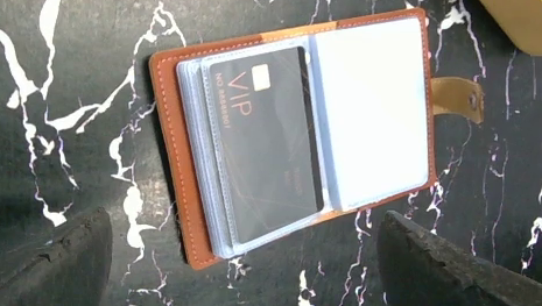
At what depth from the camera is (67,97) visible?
0.21 meters

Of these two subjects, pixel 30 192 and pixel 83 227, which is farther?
pixel 30 192

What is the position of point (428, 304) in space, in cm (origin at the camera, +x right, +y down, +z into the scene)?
(3.3, 3.2, 10.8)

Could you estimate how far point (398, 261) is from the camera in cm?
12.9

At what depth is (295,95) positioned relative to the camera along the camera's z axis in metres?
0.24

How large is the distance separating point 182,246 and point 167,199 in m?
0.03

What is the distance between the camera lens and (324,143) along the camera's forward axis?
0.849 ft

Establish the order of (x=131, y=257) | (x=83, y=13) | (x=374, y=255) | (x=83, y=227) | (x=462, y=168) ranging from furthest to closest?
(x=462, y=168) → (x=374, y=255) → (x=131, y=257) → (x=83, y=13) → (x=83, y=227)

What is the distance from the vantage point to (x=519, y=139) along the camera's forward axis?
1.165ft

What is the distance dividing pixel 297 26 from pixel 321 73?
2.7 cm

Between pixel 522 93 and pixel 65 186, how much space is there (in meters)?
0.30

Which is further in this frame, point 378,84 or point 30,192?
point 378,84

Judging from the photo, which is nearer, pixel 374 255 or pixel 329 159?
pixel 329 159

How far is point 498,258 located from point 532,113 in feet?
0.35

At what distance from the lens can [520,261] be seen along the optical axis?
378mm

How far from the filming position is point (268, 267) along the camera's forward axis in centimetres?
26.8

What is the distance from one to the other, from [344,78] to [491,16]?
0.12 m

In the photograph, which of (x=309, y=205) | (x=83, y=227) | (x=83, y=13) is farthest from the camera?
(x=309, y=205)

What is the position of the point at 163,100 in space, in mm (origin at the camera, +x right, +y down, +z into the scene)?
(-47, -23, 218)

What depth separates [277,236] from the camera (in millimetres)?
251

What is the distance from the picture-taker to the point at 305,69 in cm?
24.6

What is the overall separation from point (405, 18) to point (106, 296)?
207mm

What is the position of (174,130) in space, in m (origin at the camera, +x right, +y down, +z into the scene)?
(-0.043, -0.010, 0.223)
